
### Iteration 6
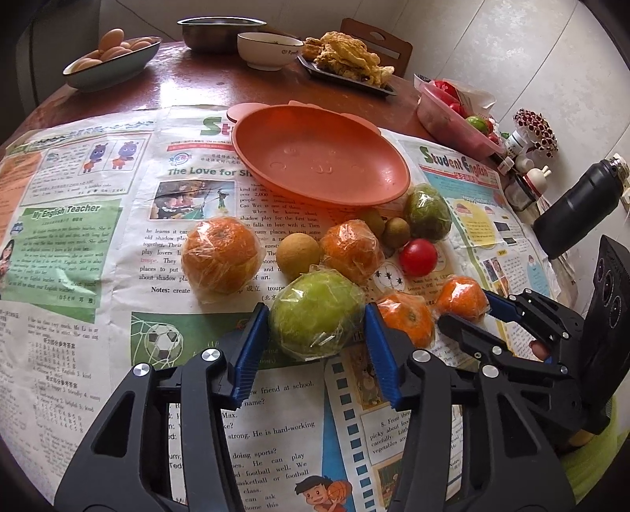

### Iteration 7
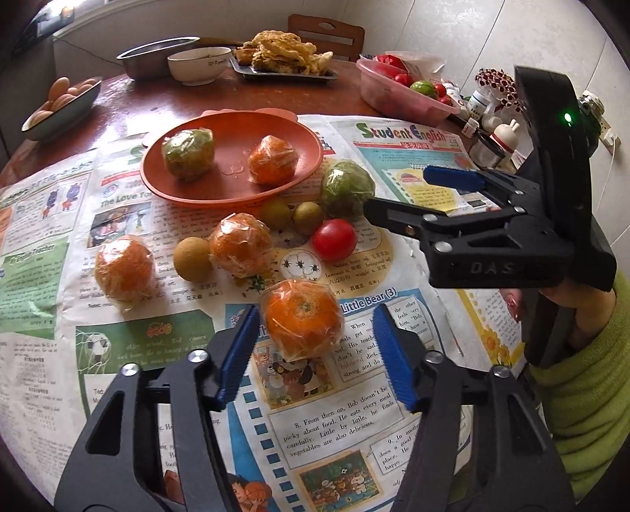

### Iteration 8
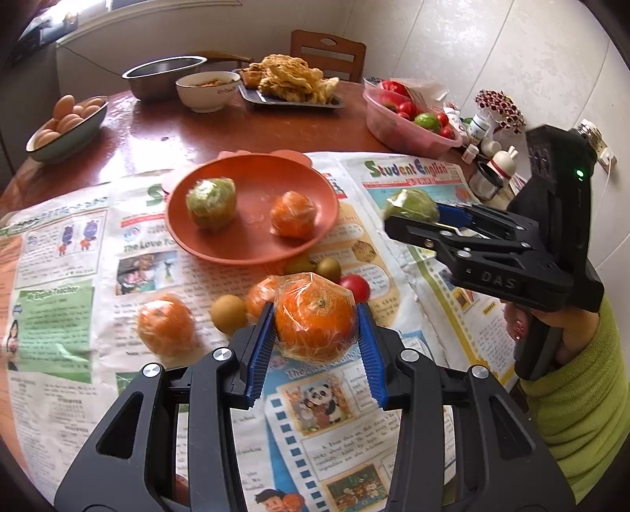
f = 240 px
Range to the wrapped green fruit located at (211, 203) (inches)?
6.8
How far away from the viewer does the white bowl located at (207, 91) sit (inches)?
11.3
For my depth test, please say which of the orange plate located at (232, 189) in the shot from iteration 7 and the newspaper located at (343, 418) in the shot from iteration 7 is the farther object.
orange plate
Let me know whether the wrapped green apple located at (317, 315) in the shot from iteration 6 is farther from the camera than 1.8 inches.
yes
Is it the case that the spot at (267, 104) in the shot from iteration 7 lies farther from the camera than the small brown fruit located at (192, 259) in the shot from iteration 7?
yes
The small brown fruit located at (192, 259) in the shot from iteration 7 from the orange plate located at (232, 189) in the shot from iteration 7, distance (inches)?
3.2
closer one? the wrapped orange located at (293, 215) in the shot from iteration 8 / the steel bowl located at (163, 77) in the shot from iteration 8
wrapped orange
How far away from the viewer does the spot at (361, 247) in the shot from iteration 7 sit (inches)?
7.3
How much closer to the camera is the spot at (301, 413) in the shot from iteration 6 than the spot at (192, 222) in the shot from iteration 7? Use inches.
2.2
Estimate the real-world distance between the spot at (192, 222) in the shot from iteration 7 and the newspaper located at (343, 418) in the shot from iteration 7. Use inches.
6.4
